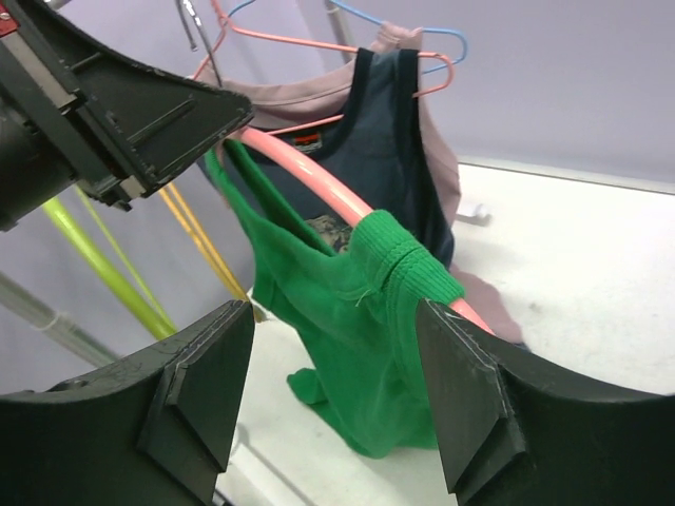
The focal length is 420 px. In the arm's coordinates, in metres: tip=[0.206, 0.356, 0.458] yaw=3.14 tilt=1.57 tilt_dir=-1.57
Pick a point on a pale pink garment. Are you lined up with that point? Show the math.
Pale pink garment: pixel (282, 105)
Spot straight below the gripper: (466, 505)
Offset right in the image ≈ -0.114 m
Offset up in the image ≈ 0.395 m
Image right, in the arm's axes = (cos(yaw), sin(yaw)) = (cos(3.14), sin(3.14)) = (-1.000, 0.002)
Image up, in the arm's axes = (-sin(yaw), cos(yaw)) = (-0.002, -1.000)
Move = offset right · image right + offset up · image up = -0.114 · (-1.000, 0.002) + 0.395 · (-0.002, -1.000) = (0.113, -0.395) m
Target = tip + move = (0.206, 0.356) + (0.113, -0.395) = (0.319, -0.039) m
Length of the move = √(0.113² + (-0.395)²) = 0.411 m
Lined up (within 0.02 m)? 0.411 ≥ 0.02, so no
